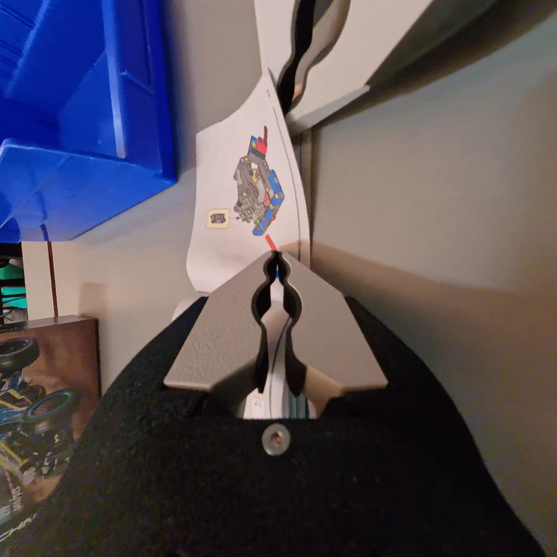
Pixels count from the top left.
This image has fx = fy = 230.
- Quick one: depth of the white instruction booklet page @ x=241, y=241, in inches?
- 6.7 inches
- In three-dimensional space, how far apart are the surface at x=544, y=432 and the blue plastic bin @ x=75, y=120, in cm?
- 51.5 centimetres
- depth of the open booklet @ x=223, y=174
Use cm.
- 17.8 centimetres
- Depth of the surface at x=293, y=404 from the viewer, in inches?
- 6.0 inches
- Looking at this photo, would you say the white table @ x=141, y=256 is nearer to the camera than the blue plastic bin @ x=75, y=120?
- Yes
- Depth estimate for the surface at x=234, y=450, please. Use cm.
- 4.8 centimetres
